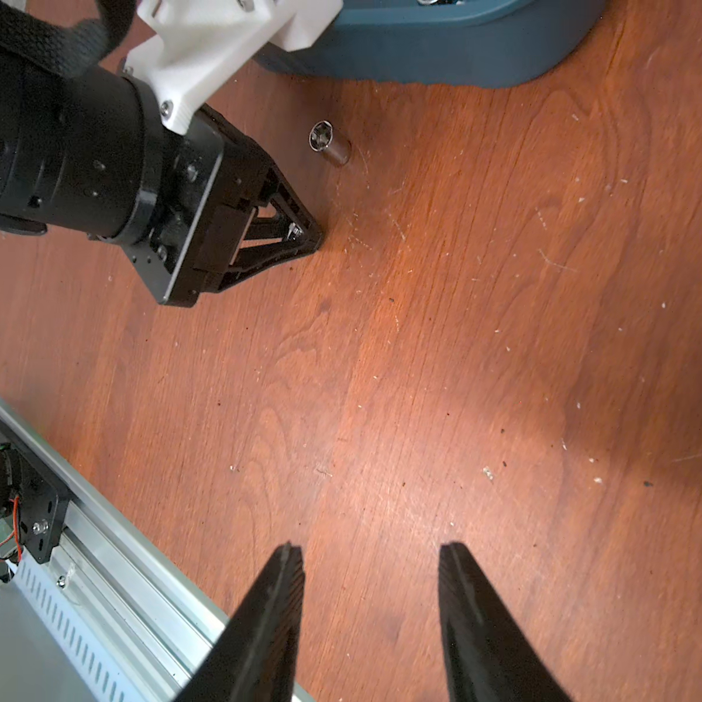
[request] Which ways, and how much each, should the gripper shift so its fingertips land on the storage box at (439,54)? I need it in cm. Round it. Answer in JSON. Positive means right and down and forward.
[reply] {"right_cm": 3, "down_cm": -12, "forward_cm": 15}
